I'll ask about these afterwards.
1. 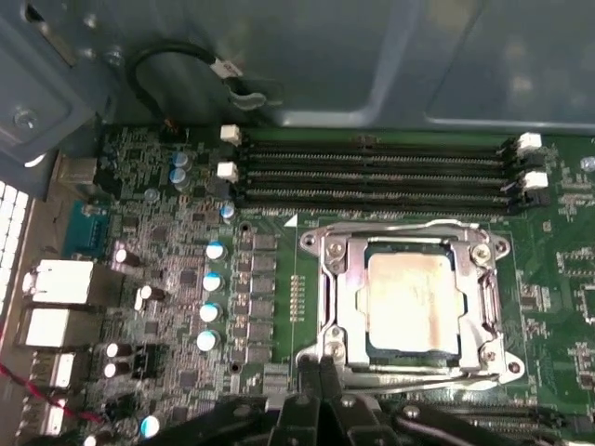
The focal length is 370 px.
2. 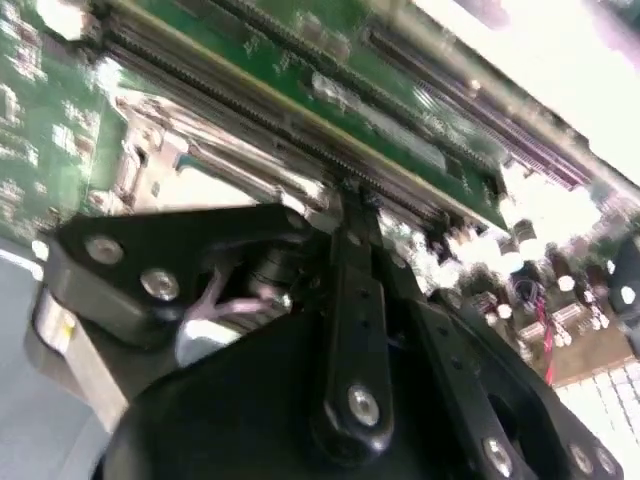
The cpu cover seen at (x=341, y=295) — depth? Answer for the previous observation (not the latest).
Somewhere near 6.7 inches.
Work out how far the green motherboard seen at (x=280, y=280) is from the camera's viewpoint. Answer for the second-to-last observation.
I'd estimate 7.0 inches.
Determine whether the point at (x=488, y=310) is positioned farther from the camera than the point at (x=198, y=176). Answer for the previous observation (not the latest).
nope
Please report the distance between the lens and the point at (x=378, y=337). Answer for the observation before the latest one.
About 6.4 inches.
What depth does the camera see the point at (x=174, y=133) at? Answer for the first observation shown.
7.8 inches or so.
